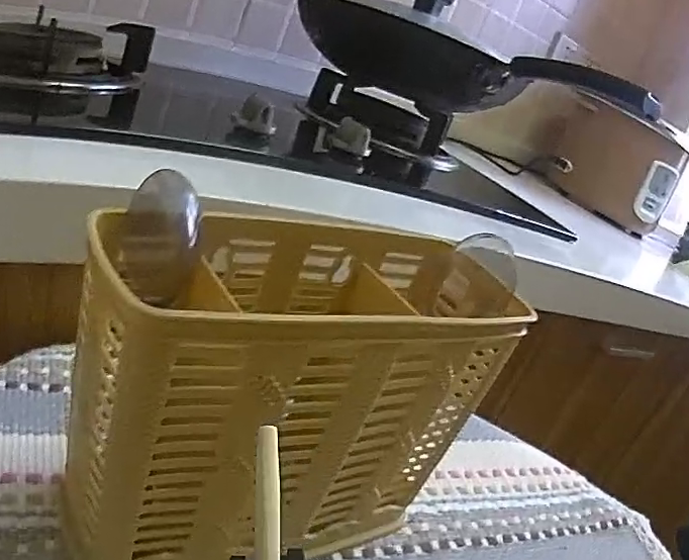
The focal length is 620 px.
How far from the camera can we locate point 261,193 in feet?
1.31

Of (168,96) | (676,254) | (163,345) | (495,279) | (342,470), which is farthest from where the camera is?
(676,254)

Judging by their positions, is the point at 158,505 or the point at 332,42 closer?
the point at 158,505

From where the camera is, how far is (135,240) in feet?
0.71

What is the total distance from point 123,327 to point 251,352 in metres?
0.04

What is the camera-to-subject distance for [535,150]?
52.21 inches

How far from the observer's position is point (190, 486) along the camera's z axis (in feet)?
0.70

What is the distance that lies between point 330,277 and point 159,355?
0.13 metres

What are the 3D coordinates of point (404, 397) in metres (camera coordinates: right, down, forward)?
(0.024, 0.046, 0.244)

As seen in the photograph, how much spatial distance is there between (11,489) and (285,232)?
17.5cm

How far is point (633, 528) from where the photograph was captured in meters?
0.41

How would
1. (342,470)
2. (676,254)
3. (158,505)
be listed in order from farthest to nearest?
1. (676,254)
2. (342,470)
3. (158,505)

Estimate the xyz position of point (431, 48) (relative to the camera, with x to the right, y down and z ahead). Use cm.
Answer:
(9.7, -25.3, 63.6)

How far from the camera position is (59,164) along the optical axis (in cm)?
33.1

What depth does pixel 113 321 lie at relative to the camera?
0.17 metres

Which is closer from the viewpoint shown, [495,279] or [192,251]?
[192,251]

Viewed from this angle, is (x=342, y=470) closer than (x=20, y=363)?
Yes

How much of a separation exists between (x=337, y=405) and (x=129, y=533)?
3.71 inches

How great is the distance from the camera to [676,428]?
3.057ft

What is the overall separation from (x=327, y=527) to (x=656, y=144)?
1.06 metres

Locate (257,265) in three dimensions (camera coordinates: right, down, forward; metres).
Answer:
(-0.037, -0.007, 0.262)

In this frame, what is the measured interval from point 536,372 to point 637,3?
1083 millimetres

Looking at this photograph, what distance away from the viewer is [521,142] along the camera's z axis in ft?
4.28
